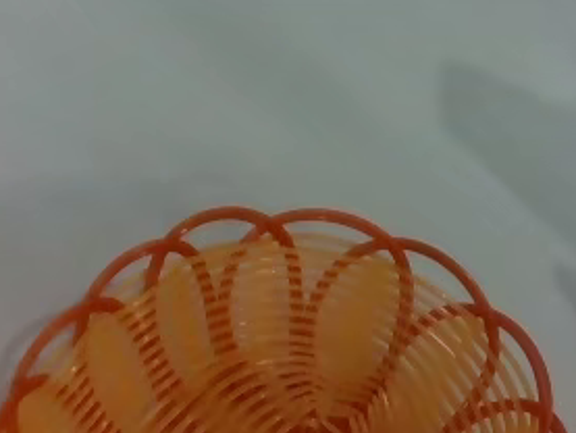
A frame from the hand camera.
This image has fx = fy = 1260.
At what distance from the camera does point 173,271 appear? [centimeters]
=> Roughly 33.1 centimeters.
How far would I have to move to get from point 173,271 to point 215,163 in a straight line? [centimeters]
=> roughly 9.4 centimeters
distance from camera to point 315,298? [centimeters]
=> Close to 36.5 centimeters.
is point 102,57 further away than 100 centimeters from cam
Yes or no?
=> No.
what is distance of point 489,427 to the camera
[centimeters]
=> Close to 35.4 centimeters.
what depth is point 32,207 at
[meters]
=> It's about 0.378 meters away.
